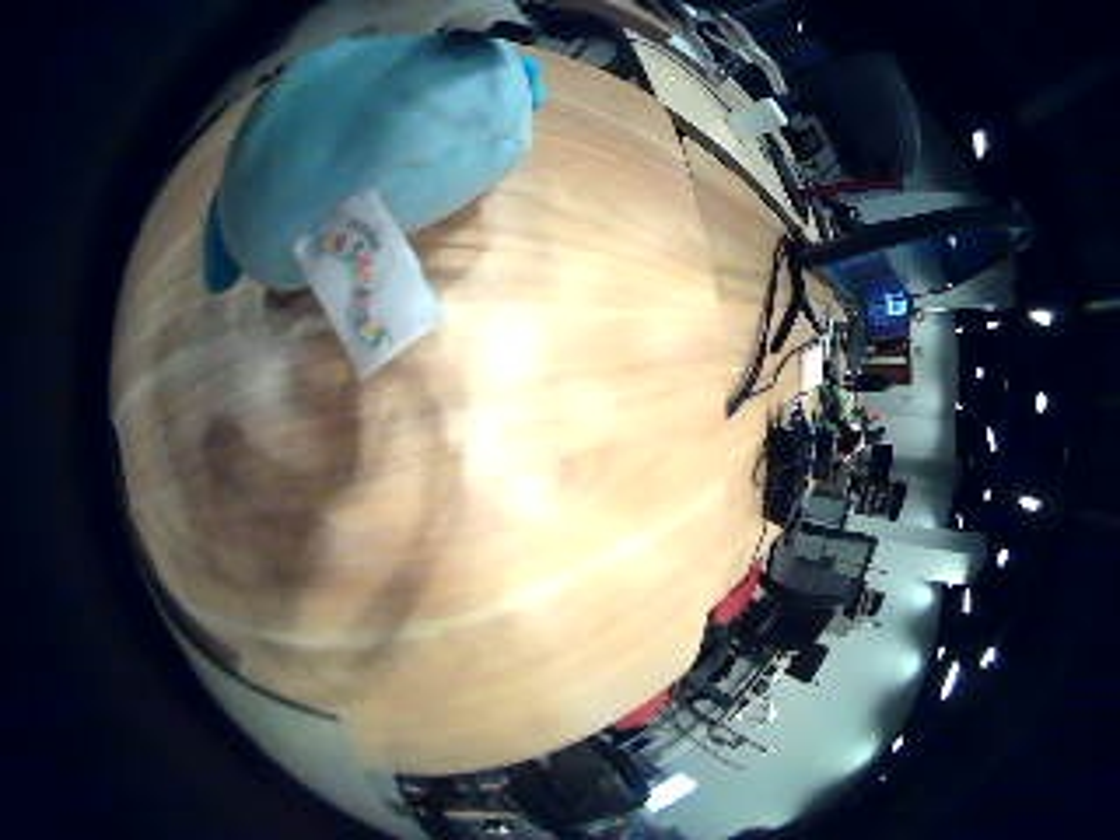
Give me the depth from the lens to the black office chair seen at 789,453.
349 mm
